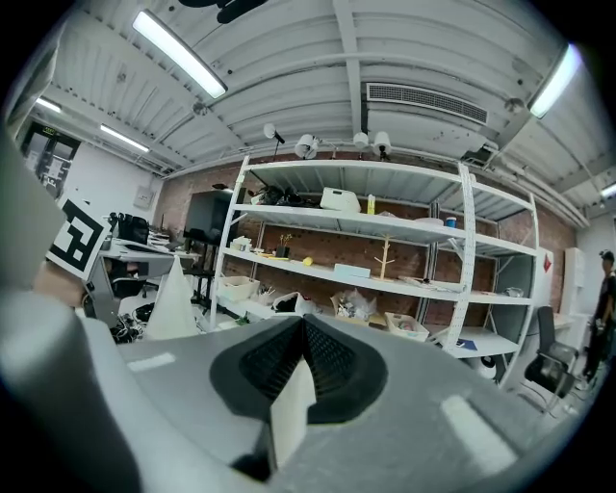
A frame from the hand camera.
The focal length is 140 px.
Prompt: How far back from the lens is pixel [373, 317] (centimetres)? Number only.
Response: 90

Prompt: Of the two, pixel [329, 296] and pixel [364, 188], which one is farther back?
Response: pixel [329, 296]

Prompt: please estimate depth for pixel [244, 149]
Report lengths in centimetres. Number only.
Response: 205

